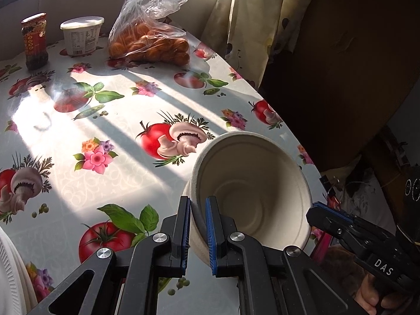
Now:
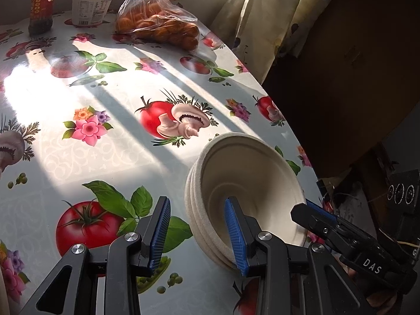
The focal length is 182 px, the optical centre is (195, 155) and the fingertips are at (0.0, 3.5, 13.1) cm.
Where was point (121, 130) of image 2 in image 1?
[125, 156]
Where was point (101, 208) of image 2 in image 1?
[115, 227]
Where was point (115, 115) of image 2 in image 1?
[118, 143]
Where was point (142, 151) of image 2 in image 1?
[145, 173]
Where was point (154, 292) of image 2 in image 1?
[165, 294]
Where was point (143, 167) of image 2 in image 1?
[148, 187]
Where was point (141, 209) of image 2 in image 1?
[149, 225]
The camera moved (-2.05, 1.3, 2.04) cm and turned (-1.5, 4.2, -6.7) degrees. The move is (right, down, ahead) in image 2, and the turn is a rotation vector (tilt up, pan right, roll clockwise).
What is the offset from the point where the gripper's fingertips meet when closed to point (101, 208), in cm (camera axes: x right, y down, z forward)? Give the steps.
In image 1: (115, 227)
Lens distortion: too large to triangulate
Estimated depth ≈ 14.2 cm
Right of the camera ≈ -8.4 cm
Down from the camera ≈ 4.8 cm
From the fingertips = (right, down, depth) - fingertips = (-8.4, 4.8, 14.2) - (0.0, 3.5, 13.1) = (-8.4, 1.3, 1.1) cm
Between the fingers? no
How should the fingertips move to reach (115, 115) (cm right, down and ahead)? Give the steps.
In image 1: (118, 143)
Lens distortion: too large to triangulate
Estimated depth ≈ 20.1 cm
Right of the camera ≈ -9.7 cm
Down from the camera ≈ -4.8 cm
From the fingertips = (right, down, depth) - fingertips = (-9.7, -4.8, 20.1) - (0.0, 3.5, 13.1) = (-9.7, -8.3, 7.0) cm
Between the fingers? no
